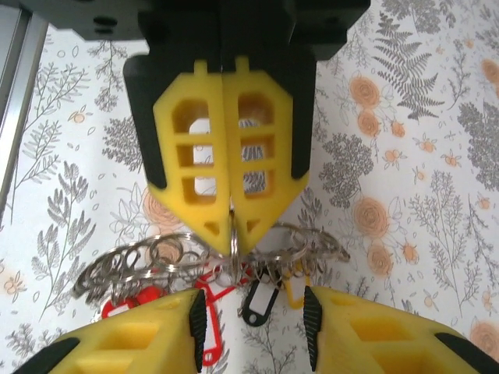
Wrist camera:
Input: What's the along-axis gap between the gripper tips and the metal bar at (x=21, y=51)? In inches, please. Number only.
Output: 8
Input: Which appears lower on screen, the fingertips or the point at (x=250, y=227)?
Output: the fingertips
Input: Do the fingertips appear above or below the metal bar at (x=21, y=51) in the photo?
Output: below
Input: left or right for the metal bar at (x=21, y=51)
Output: left
